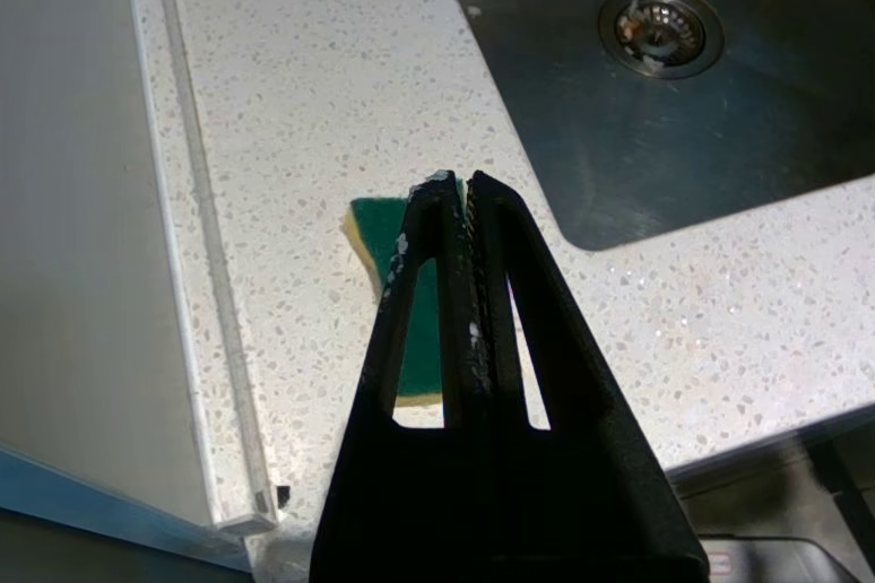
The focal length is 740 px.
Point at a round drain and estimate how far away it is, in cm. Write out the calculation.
Pixel: (663, 38)
Opposite edges: (599, 31), (720, 31)
Size in pixels = 720 - 599 = 121 px
True size: about 11.2 cm
Depth = focal length * true size / size in pixels = 740 * 11.2 / 121 = 68.5 cm
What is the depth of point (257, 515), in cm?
27.3
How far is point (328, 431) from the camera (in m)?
0.303
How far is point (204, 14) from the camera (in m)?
0.390
